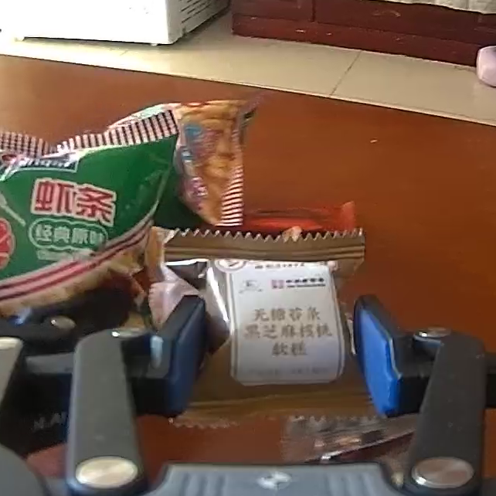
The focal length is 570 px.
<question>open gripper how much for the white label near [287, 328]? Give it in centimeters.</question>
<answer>roughly 2.3 centimeters</answer>
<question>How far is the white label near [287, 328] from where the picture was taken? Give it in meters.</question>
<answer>roughly 0.117 meters</answer>
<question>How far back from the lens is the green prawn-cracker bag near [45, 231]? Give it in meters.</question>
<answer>roughly 0.191 meters</answer>
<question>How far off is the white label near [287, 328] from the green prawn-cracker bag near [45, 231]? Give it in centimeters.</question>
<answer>roughly 11.3 centimeters</answer>
